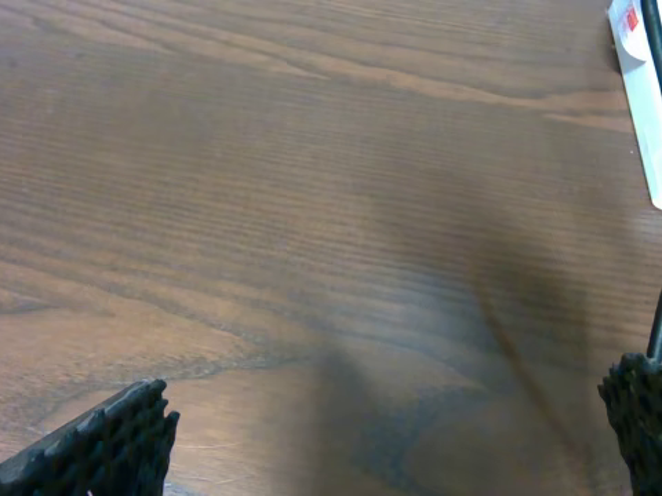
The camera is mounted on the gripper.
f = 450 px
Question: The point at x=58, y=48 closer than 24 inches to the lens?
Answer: yep

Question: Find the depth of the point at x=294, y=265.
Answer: about 8 inches

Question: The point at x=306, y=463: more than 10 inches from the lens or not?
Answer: nope

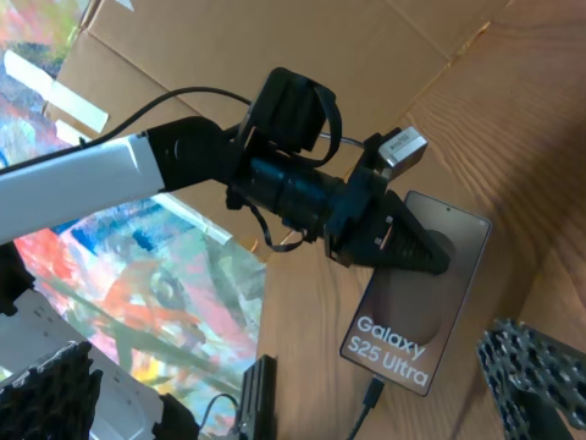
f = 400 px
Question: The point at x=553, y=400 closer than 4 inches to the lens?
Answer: yep

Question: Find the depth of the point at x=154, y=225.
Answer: about 38 inches

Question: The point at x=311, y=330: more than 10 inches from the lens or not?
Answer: yep

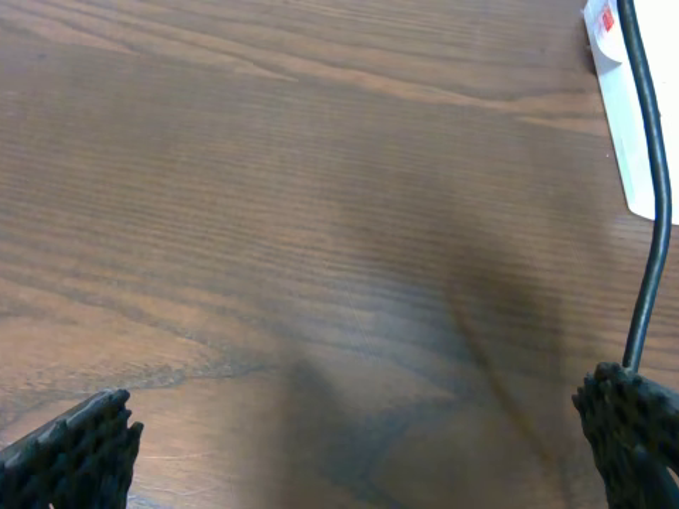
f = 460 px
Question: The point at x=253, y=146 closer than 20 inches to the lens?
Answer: yep

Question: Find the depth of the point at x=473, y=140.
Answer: about 11 inches

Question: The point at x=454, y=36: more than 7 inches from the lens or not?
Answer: yep

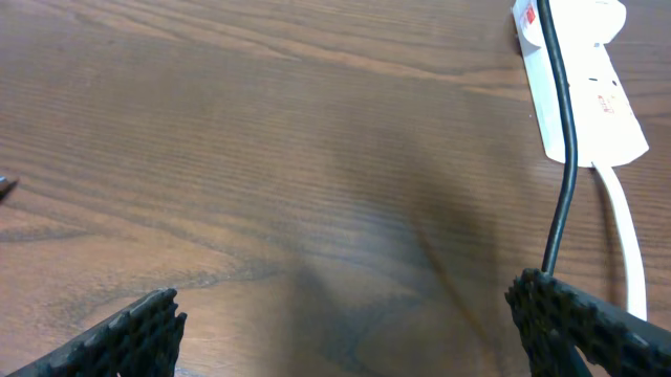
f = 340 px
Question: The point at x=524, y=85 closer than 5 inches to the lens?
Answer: nope

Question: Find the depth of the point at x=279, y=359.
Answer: about 7 inches

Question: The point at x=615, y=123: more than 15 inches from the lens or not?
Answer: nope

